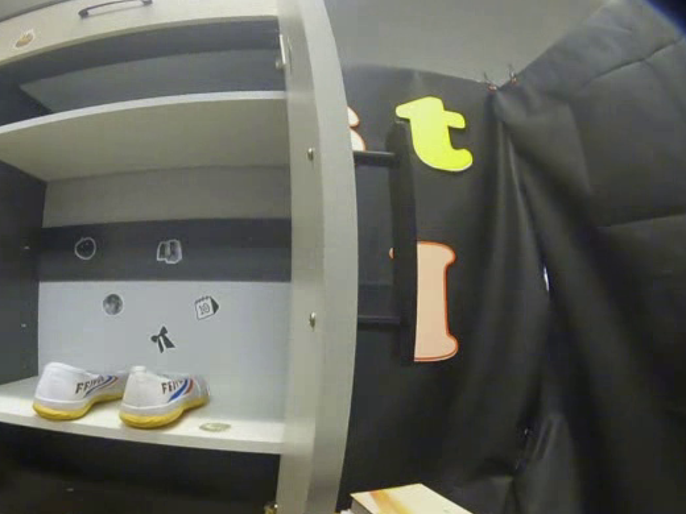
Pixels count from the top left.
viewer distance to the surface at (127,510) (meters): 0.443
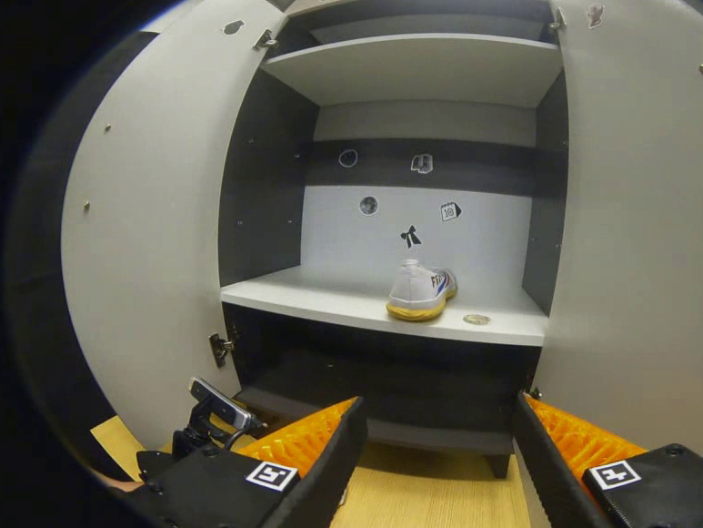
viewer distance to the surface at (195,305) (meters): 0.384
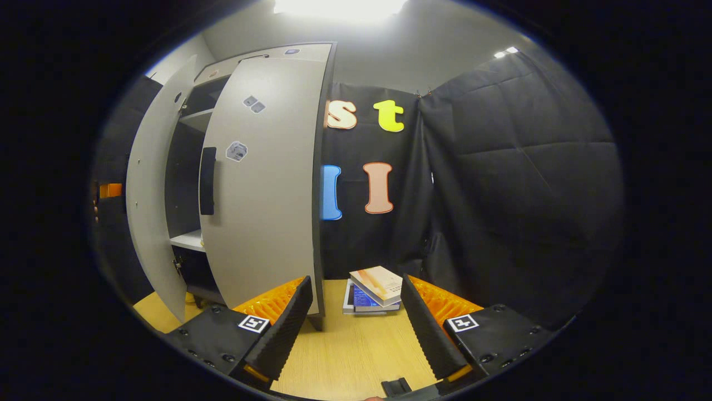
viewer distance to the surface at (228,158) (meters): 0.287
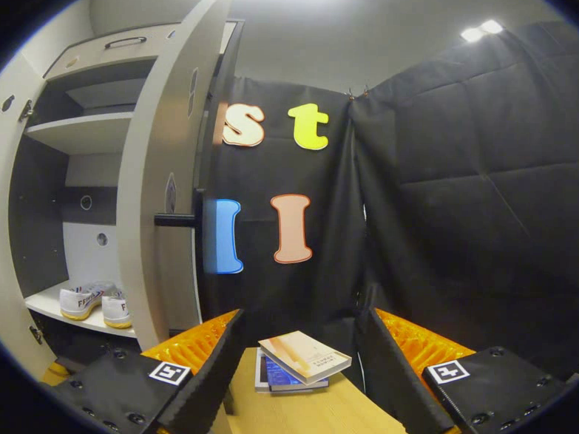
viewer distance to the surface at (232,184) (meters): 0.909
